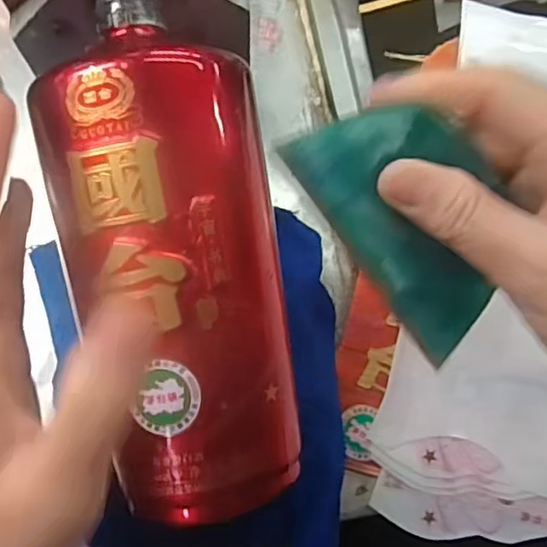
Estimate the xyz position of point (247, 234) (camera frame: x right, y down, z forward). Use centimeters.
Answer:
(-1.0, -1.5, 22.7)

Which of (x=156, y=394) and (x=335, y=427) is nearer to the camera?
(x=156, y=394)

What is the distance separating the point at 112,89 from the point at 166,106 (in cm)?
1.8

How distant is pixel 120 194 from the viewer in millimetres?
196

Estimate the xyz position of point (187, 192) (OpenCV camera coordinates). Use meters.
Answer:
(-0.029, -0.027, 0.199)

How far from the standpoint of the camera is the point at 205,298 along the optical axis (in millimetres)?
203

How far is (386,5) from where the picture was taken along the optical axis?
1.290 feet

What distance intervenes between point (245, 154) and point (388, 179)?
0.213ft

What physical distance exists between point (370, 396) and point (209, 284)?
139mm

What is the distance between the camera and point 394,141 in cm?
19.9

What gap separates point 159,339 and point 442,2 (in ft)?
1.11

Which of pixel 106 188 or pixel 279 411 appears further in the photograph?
pixel 279 411

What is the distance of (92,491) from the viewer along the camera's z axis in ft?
0.54

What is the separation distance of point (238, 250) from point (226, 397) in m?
0.05

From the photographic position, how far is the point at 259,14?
13.96 inches

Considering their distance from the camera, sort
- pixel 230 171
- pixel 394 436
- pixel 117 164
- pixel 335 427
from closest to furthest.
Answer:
pixel 117 164, pixel 230 171, pixel 335 427, pixel 394 436

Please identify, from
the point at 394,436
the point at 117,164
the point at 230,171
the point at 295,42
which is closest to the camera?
the point at 117,164

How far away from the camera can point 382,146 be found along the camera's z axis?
20.0 centimetres

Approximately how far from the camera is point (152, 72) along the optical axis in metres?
0.20

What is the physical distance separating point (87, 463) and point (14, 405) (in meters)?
0.03

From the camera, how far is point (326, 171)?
200mm

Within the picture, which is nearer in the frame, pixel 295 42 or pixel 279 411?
pixel 279 411

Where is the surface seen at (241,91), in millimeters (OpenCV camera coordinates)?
(-12, -71, 232)
